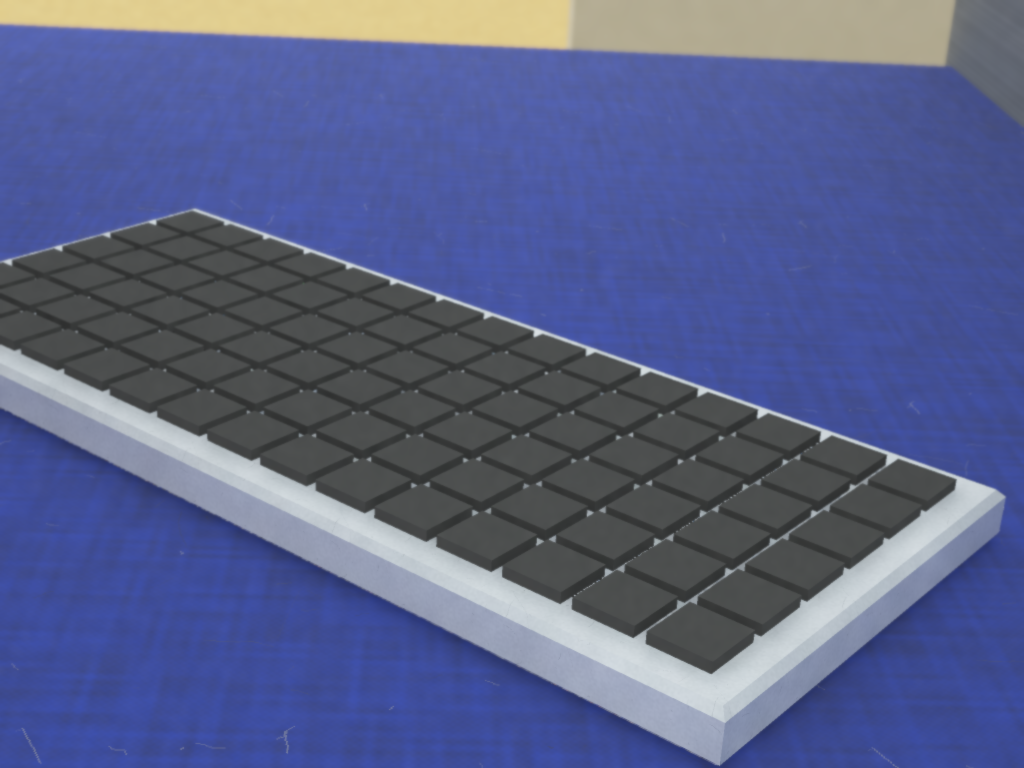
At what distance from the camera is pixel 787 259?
23.84 inches

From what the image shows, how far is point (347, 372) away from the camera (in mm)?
454

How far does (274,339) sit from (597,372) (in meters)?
0.091

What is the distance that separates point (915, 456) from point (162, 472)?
20.4 cm

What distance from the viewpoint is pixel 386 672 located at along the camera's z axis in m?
0.351

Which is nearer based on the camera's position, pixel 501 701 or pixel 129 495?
pixel 501 701

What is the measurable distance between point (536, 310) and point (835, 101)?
0.341m

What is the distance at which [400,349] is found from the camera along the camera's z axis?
0.472 m

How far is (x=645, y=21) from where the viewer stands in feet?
9.130

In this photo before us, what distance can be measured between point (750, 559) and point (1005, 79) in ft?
1.731

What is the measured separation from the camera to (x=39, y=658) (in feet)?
1.143

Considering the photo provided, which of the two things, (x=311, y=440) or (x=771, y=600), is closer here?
(x=771, y=600)

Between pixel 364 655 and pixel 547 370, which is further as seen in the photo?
pixel 547 370

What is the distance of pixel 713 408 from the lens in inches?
17.36

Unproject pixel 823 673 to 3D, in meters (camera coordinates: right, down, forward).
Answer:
(0.066, 0.061, 0.353)

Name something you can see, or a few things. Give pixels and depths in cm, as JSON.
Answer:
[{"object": "keyboard", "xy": [485, 470], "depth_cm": 40.1}]

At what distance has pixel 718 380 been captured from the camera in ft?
1.644

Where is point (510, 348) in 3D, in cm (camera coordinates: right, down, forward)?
(0.0, -1.0, 47.1)
